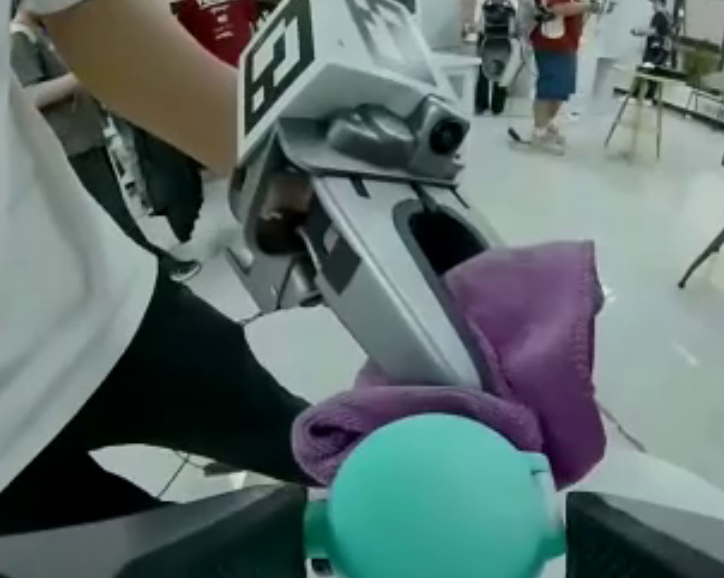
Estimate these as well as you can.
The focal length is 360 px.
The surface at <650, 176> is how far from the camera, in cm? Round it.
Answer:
approx. 223 centimetres
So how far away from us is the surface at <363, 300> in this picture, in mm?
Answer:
approx. 124 millimetres
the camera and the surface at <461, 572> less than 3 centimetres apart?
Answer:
nope
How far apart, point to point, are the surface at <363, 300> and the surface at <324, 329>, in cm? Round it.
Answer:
approx. 125 centimetres
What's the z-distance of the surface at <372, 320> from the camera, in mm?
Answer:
approx. 122 millimetres
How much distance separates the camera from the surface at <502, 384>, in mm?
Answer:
approx. 111 millimetres
